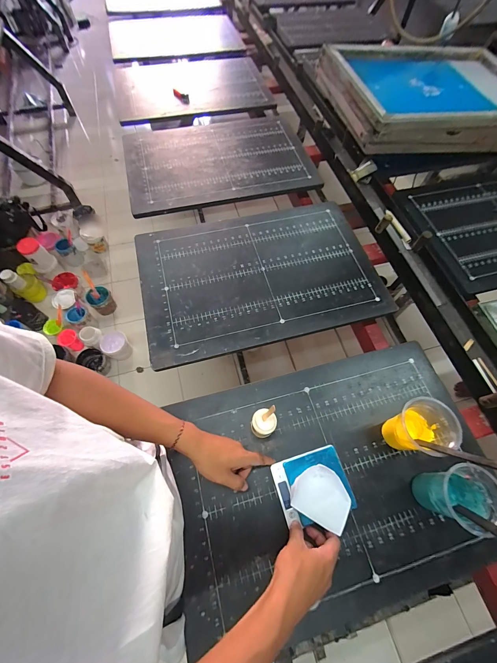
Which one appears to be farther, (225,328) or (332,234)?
(332,234)

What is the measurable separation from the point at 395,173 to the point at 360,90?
0.816 feet

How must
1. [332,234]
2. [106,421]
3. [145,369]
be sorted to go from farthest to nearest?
[145,369] > [332,234] > [106,421]

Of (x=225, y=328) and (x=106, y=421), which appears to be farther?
(x=225, y=328)

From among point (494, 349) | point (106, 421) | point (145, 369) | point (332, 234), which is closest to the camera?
point (106, 421)

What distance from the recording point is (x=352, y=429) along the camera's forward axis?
53.6 cm

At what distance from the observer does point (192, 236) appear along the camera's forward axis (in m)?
0.734

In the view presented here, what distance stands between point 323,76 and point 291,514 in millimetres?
1223

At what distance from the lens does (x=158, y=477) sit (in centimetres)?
35.2

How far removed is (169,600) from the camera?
14.84 inches

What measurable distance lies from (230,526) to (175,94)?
132.7 cm

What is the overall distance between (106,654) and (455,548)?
20.90 inches

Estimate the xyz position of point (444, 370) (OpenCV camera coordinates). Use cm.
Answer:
(102.6, 20.3, 141.3)

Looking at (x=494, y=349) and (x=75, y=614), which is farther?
(x=494, y=349)

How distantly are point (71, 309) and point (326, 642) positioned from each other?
67.88 inches

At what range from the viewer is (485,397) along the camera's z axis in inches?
21.32

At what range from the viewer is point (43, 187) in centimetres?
193.0

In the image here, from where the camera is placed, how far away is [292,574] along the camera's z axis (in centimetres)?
35.5

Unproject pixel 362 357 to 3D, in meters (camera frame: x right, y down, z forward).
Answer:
(0.252, 0.057, 0.599)

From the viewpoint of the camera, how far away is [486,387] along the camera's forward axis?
555 mm

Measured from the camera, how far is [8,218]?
4.869 ft

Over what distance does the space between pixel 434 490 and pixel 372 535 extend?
13.2 cm

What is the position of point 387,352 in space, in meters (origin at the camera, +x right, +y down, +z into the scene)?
(0.312, 0.047, 0.605)
